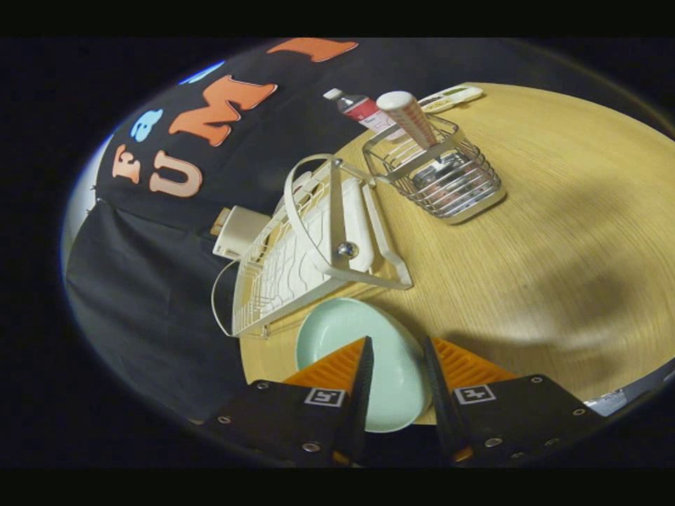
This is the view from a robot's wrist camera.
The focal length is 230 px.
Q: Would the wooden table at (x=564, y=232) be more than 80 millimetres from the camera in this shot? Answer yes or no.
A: yes
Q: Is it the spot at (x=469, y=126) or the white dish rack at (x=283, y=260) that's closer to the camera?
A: the spot at (x=469, y=126)
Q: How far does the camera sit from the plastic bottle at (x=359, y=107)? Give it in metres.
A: 0.322 metres
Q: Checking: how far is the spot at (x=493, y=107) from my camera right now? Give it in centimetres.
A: 21.3 centimetres
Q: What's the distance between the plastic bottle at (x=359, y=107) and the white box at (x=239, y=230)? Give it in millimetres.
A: 510 millimetres
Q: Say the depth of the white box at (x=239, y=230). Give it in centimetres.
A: 65.6 centimetres
